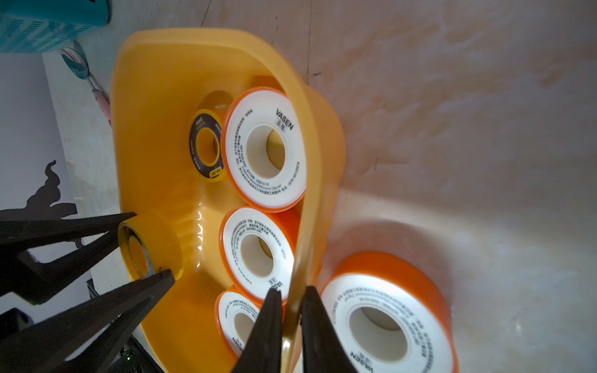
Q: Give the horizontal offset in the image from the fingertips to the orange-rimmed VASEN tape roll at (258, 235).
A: left 25mm
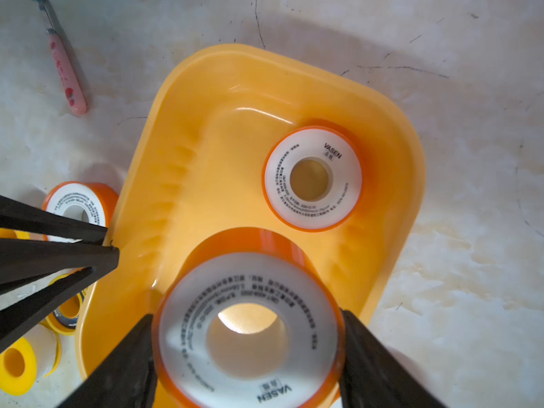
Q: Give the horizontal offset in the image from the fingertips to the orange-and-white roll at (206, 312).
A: left 13mm
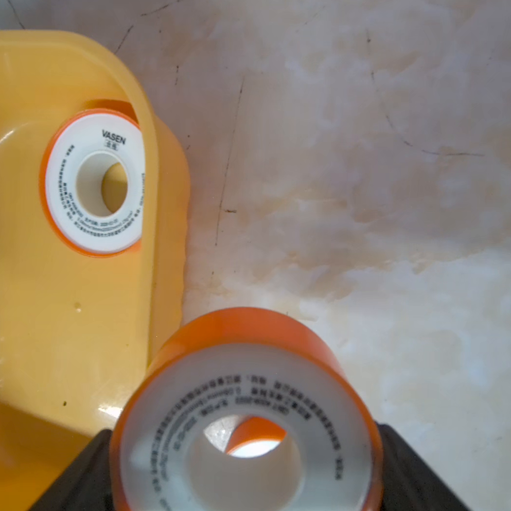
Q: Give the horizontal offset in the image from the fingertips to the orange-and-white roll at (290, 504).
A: right 10mm
